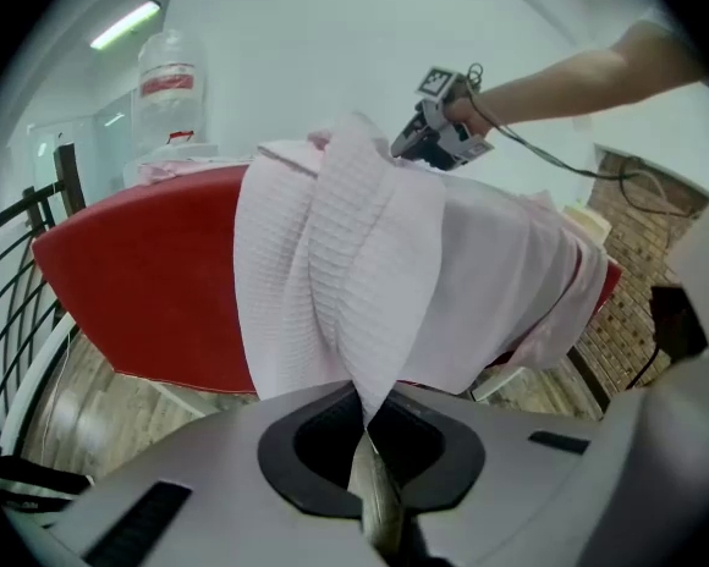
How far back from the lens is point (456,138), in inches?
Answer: Somewhere near 8.7 inches.
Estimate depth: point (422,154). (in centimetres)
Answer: Around 29.9 centimetres.
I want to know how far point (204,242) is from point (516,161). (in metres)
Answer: That's roughly 1.377 metres.
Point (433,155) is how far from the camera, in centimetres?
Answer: The camera is 28.4 centimetres from point (433,155).
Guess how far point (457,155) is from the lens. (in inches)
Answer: Estimated at 9.4 inches.
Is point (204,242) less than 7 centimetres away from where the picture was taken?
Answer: no
